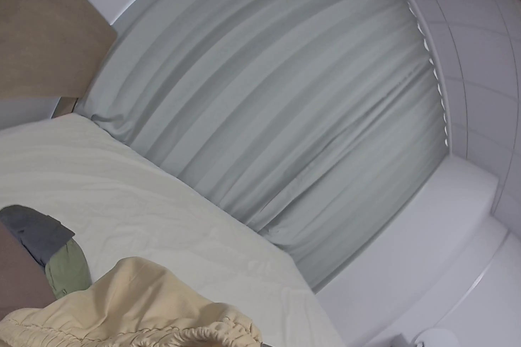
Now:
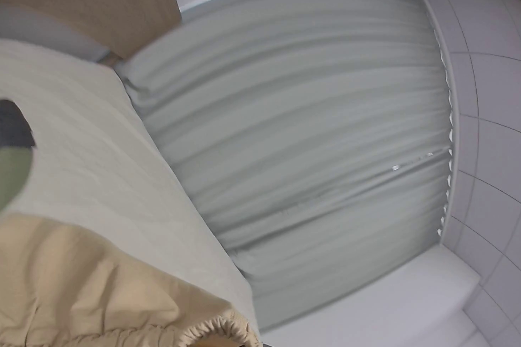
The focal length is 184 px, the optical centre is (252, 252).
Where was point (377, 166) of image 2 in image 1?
[369, 100]
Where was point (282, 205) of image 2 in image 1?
[294, 170]
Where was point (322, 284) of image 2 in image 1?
[353, 229]
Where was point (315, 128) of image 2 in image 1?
[299, 86]
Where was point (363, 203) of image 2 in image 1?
[369, 141]
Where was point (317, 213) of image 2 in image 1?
[330, 166]
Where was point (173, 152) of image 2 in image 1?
[174, 164]
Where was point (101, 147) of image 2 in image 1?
[121, 195]
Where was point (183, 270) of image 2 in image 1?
[243, 270]
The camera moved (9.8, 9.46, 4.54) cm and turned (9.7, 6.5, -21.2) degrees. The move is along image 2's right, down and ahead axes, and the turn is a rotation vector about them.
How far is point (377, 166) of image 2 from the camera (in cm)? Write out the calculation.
Match in image 1: (369, 100)
Lens distortion: too large to triangulate
Depth by eye ~ 121.2 cm
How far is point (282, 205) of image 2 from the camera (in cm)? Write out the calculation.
Match in image 1: (294, 170)
Lens distortion: too large to triangulate
Depth by eye ~ 132.5 cm
